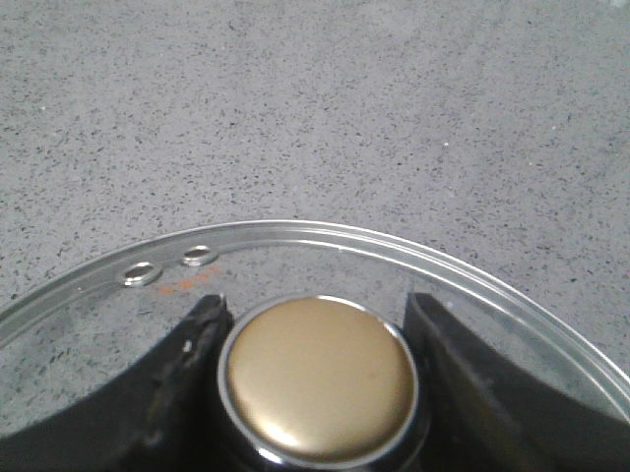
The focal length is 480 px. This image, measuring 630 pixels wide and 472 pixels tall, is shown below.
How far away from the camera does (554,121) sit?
0.331 metres

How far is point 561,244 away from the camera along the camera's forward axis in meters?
0.259

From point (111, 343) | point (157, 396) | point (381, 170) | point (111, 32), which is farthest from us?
point (111, 32)

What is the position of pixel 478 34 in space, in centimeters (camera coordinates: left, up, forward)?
(-13.4, 14.9, 40.0)

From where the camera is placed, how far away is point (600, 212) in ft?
0.910

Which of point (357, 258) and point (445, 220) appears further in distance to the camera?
point (445, 220)

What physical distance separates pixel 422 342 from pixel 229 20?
0.337m

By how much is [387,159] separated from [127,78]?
173 millimetres

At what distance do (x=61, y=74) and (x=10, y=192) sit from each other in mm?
101

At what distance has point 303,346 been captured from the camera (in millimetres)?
93

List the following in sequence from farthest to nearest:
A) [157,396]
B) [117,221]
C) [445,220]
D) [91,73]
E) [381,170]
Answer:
[91,73], [381,170], [445,220], [117,221], [157,396]

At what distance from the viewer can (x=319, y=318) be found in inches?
3.91

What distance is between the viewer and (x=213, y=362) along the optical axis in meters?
0.096

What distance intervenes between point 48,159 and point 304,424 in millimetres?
233

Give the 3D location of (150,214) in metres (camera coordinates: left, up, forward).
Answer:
(0.082, 0.001, 0.242)

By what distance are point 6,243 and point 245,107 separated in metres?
0.151

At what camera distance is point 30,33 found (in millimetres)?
330

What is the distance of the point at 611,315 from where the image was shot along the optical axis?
23.2 centimetres

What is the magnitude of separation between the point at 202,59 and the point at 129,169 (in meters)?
0.115

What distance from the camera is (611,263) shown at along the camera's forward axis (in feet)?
0.832

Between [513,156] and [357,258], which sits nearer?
[357,258]

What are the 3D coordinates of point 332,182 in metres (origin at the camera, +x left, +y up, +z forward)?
(-0.009, 0.019, 0.272)

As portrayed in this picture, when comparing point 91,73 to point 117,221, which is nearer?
point 117,221
